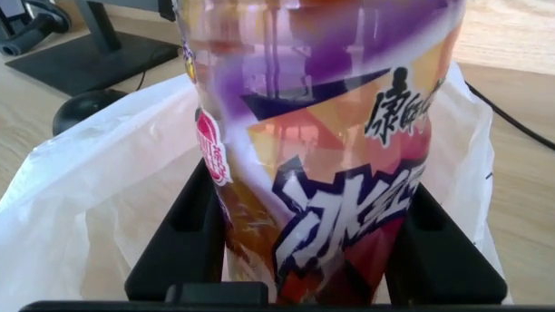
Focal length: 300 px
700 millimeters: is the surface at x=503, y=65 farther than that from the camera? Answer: nope
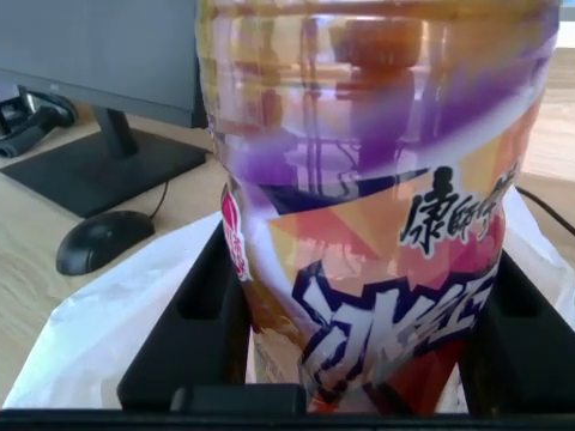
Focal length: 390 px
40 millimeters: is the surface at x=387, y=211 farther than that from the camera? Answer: yep
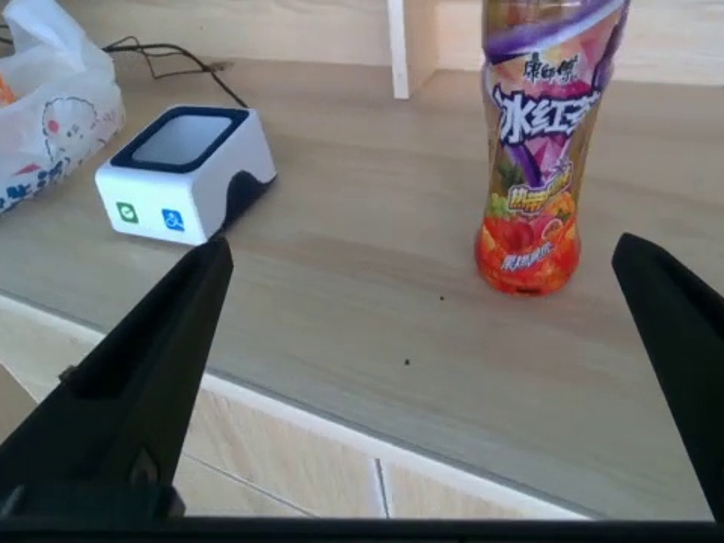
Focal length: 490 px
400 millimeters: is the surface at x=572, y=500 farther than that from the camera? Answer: nope
